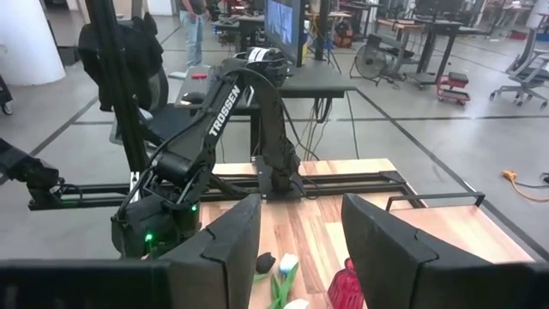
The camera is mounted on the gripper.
1. For this image, determine the depth of the point at (14, 215). Roughly is fine.
1.9 m
2. Pick the nearer of the point at (467, 54) and the point at (276, 138).
the point at (276, 138)
3. What is the depth value of the point at (27, 15)? Roughly is fine.
3.3 m
4. Please tell me the depth of the point at (373, 105) as seen from the camera. Roughly is fine.
3.7 m
5. Depth to the point at (65, 196), please. Roughly is fine.
0.7 m
6. how far apart the point at (65, 196) and the point at (276, 138)
Roughly is fine.
0.6 m
7. If you measured straight from the point at (467, 54) to the point at (228, 218) with a ruler, what would you get? Roughly is fine.
6.1 m
